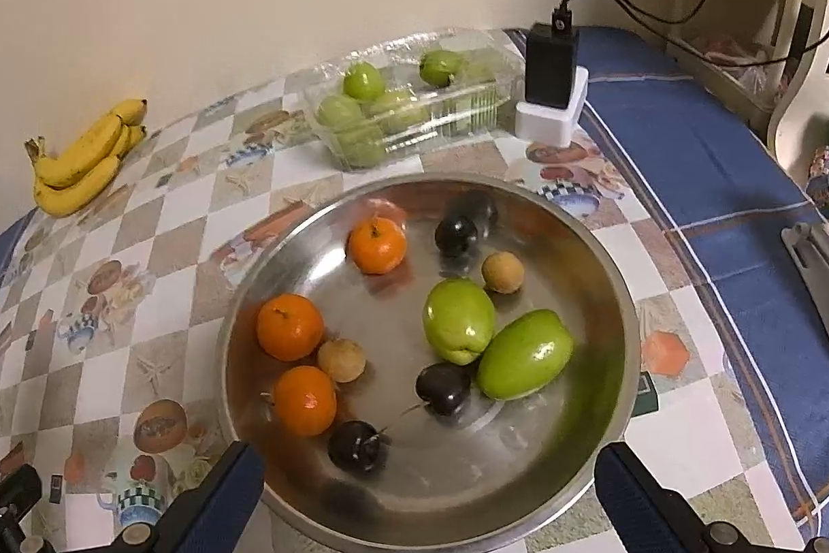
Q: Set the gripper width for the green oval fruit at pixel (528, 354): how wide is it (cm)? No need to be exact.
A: About 4 cm.
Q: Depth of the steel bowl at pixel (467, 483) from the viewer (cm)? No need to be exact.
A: About 20 cm.
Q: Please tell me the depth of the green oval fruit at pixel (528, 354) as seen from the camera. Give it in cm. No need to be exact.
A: About 20 cm.
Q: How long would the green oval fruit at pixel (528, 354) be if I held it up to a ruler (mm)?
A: About 52 mm.
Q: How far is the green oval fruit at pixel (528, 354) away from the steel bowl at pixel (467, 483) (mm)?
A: About 72 mm.
